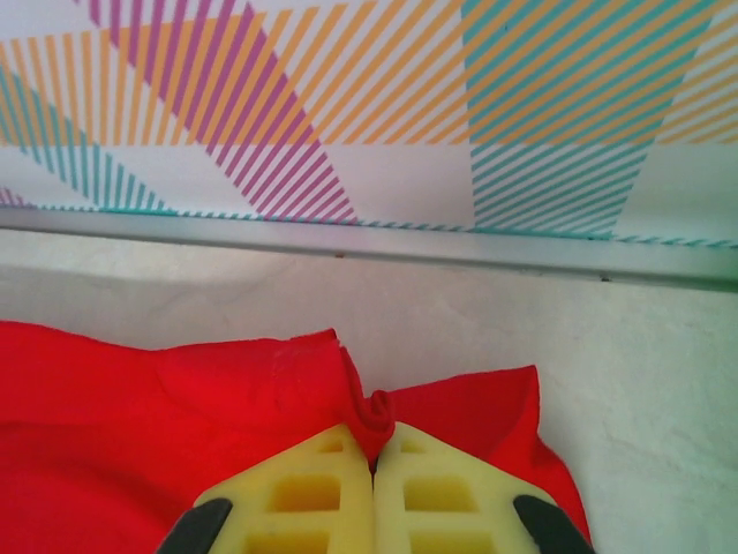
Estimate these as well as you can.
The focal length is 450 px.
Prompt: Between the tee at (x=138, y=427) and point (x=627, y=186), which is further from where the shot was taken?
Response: The tee at (x=138, y=427) sits farther back.

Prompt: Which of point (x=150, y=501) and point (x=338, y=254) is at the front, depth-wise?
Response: point (x=150, y=501)

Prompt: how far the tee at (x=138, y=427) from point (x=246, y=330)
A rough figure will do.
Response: It's about 94mm.

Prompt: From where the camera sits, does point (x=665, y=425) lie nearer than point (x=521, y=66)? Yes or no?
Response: no

